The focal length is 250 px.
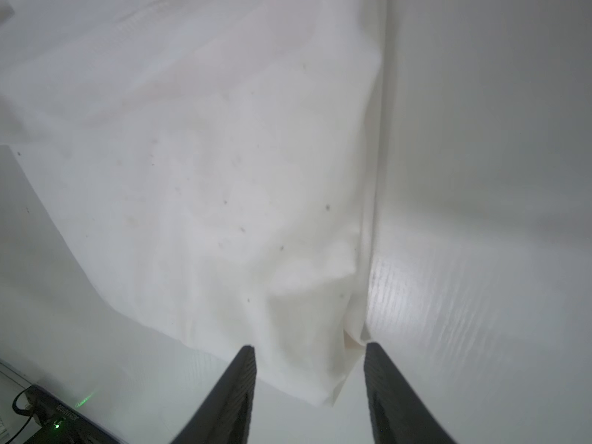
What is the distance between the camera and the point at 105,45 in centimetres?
15.1

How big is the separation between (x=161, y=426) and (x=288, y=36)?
41.3 cm

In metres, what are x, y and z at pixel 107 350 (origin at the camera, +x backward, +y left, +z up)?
(-0.310, 0.224, -0.143)

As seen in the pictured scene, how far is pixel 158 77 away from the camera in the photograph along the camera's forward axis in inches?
5.63

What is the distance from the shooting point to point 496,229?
4.34 inches

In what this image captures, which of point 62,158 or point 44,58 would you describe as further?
point 62,158

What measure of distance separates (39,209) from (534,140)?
0.391m

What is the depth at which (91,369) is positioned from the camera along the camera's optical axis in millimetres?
345

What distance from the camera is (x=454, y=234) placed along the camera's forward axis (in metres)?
0.118

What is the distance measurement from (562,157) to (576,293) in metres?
0.059

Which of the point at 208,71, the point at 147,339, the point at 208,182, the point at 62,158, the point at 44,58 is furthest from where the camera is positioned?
the point at 147,339

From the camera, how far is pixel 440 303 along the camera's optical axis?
133mm

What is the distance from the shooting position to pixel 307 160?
0.123 m

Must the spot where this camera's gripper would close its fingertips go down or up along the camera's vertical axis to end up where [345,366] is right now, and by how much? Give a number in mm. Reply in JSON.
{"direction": "down", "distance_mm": 40}

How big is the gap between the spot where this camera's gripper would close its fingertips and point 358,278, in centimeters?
5.8

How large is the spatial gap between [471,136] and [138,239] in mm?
231

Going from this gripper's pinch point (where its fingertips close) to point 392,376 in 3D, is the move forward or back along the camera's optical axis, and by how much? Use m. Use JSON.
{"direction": "back", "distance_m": 0.021}

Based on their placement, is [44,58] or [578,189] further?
[44,58]

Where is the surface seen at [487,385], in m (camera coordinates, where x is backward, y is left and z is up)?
(-0.137, -0.110, -0.087)

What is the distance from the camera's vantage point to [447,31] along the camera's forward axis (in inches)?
3.75

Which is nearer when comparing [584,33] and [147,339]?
[584,33]

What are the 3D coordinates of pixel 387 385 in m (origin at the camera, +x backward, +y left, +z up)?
(-0.072, -0.027, -0.044)

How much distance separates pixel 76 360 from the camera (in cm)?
35.4

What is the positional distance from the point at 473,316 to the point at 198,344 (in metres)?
0.204

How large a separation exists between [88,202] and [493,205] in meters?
0.284

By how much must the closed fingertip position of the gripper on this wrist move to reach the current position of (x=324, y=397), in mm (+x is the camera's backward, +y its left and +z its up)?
(-79, -15, -65)

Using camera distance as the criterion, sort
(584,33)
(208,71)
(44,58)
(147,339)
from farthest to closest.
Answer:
(147,339) → (44,58) → (208,71) → (584,33)
